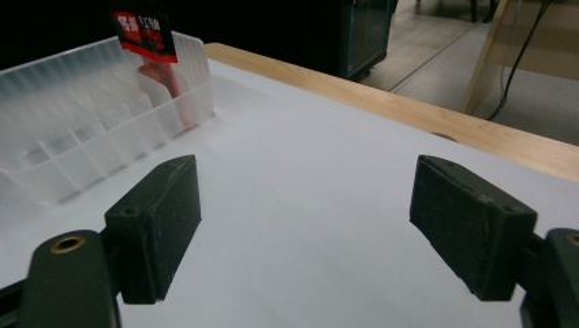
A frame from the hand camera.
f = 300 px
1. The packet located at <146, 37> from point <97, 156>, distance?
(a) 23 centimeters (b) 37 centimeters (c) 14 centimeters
c
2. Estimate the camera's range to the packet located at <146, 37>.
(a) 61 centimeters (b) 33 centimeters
b
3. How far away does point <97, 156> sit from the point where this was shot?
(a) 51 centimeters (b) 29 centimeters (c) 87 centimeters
b
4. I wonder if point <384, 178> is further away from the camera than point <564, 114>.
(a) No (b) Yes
a
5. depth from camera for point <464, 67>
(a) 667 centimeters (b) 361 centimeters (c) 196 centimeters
c
